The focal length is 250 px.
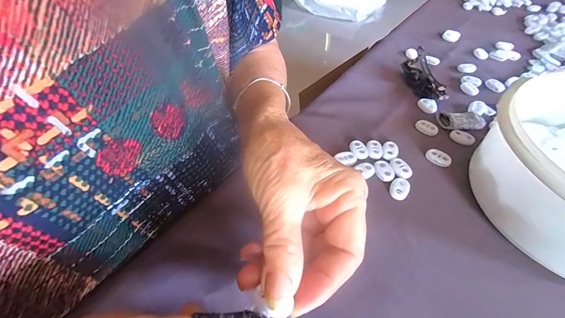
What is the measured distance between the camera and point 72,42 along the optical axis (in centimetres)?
12.0

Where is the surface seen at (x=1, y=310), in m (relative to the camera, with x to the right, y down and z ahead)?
(-0.159, 0.086, 0.143)

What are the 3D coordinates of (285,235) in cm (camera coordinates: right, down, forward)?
(0.1, 3.9, 13.0)

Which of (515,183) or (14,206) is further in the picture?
(515,183)

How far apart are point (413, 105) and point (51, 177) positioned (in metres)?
0.331

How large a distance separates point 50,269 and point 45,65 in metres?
0.124

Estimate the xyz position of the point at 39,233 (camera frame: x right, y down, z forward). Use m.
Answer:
(-0.135, 0.041, 0.140)

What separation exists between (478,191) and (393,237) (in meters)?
0.084

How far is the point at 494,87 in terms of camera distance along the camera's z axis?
31.4 centimetres

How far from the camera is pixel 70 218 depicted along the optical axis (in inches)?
5.86

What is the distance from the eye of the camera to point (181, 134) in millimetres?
183

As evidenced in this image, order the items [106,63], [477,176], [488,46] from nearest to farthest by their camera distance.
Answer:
[106,63]
[477,176]
[488,46]

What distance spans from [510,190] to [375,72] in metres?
0.220

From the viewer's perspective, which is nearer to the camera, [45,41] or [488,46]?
[45,41]

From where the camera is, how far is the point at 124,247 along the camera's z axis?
7.26 inches

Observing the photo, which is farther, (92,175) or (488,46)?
(488,46)

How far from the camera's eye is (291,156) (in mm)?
149

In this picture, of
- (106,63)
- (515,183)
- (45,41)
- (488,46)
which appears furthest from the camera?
(488,46)

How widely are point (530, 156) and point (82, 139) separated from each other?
0.262 meters

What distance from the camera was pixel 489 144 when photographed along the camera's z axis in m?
0.189

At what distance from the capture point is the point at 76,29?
0.120 metres

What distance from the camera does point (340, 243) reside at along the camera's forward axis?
0.138 meters

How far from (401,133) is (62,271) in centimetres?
30.6
